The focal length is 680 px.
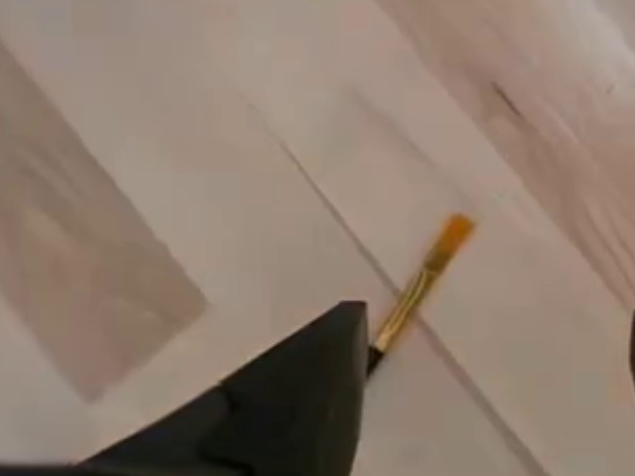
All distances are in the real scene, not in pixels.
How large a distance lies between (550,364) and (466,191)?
0.170 feet

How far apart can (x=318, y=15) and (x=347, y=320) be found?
0.115 metres

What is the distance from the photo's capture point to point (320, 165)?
0.190 meters

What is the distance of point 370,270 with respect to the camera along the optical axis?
0.188m

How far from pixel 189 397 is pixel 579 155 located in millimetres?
127

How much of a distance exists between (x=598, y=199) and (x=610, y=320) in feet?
0.107

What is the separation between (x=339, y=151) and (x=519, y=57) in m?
0.055

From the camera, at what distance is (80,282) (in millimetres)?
209

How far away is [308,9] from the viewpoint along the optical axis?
0.189 metres

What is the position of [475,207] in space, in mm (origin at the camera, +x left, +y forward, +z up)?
(-43, 180, 8)

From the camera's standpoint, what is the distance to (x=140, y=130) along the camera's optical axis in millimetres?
202

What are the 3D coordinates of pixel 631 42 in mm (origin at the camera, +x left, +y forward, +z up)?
(-83, 168, 52)

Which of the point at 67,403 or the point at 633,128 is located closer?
the point at 633,128

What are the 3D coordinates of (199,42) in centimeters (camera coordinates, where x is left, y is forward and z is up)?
(3.2, 19.7, 5.5)

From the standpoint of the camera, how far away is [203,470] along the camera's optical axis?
61 mm

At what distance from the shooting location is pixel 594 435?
17.4cm

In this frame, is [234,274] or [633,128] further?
[234,274]

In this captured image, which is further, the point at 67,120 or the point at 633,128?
the point at 67,120

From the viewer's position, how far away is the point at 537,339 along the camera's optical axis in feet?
0.581

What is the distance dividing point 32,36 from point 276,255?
9.5 cm

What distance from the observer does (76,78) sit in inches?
8.13
